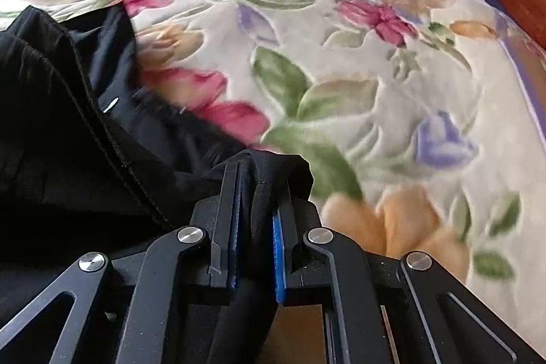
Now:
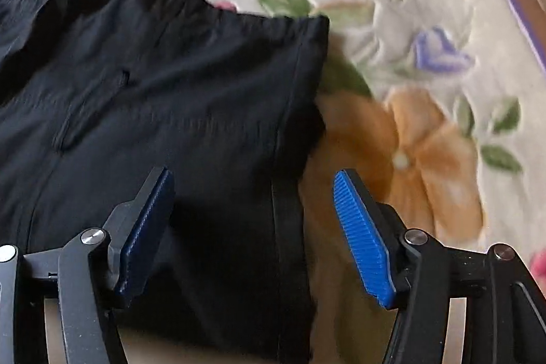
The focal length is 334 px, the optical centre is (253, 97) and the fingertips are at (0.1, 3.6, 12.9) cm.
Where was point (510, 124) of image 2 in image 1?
[508, 224]
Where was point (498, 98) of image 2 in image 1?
[499, 194]
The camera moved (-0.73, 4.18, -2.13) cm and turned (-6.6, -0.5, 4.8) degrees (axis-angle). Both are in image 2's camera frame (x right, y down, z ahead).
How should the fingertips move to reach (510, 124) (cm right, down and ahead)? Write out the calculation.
Match in image 1: (508, 224)
Lens distortion: too large to triangulate
Depth by eye ≈ 23.3 cm
Right of the camera ≈ 23.3 cm
Down from the camera ≈ 2.5 cm
Offset = (right, down, depth) - fingertips = (23.3, 2.5, 23.3) - (0.1, 3.6, 12.9) = (23.2, -1.1, 10.4) cm
Is that point where the fingertips would close? no
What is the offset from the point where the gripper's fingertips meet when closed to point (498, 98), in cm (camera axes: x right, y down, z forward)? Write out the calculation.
Match in image 1: (499, 194)
Lens distortion: too large to triangulate
Depth by eye ≈ 25.3 cm
Right of the camera ≈ 23.3 cm
Down from the camera ≈ 0.1 cm
Offset = (right, down, depth) - fingertips = (23.3, 0.1, 25.3) - (0.1, 3.6, 12.9) = (23.2, -3.5, 12.4) cm
Is that point where the fingertips would close? no
